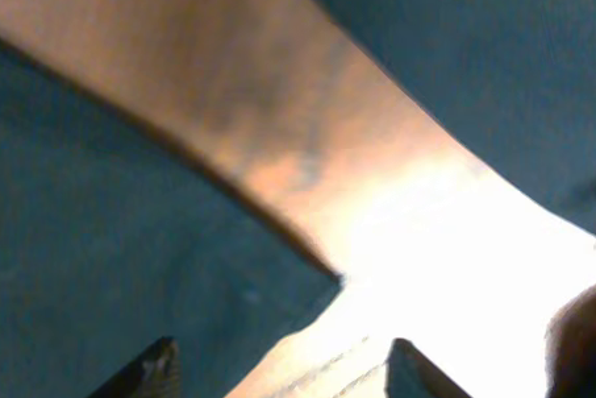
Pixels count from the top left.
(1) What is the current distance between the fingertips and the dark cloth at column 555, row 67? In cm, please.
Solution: 12.5
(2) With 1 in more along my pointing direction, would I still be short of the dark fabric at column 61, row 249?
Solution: yes
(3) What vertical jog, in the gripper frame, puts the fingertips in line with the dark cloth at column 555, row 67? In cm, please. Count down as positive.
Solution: -5.8
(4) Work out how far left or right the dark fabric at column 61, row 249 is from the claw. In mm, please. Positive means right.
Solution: -95
